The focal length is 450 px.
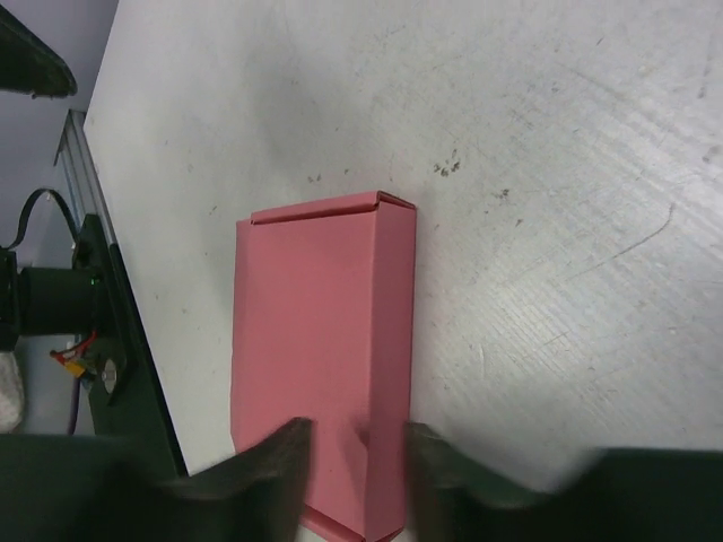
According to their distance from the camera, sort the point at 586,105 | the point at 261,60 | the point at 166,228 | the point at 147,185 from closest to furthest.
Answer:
1. the point at 586,105
2. the point at 261,60
3. the point at 166,228
4. the point at 147,185

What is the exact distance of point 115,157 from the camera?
422 millimetres

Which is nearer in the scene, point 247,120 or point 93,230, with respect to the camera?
point 247,120

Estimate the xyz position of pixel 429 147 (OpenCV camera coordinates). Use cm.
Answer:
(2.7, -4.7, 17.0)

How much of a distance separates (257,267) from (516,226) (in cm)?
11.7

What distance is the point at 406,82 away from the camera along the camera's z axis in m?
0.180

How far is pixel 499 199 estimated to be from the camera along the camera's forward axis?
0.149m

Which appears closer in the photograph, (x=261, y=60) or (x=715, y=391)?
(x=715, y=391)

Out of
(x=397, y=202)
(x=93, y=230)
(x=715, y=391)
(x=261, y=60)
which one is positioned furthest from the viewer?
(x=93, y=230)

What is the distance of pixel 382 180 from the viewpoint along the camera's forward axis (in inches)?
7.30

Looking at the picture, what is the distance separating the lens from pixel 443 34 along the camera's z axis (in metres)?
0.169

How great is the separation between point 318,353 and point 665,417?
112mm

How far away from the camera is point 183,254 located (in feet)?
1.007

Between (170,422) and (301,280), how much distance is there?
197 millimetres

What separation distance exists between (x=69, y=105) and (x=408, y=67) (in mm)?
560

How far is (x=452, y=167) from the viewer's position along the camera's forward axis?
0.533 feet

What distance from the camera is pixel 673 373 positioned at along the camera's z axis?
0.113m

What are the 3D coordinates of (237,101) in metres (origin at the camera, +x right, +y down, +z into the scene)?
(-0.074, -0.102, 0.269)

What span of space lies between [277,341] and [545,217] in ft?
0.384

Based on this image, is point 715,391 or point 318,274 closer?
point 715,391

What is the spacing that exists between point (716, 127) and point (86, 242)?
18.74 inches

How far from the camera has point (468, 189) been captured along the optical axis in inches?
6.20

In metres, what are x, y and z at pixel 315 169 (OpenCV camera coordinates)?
(-0.021, -0.048, 0.215)
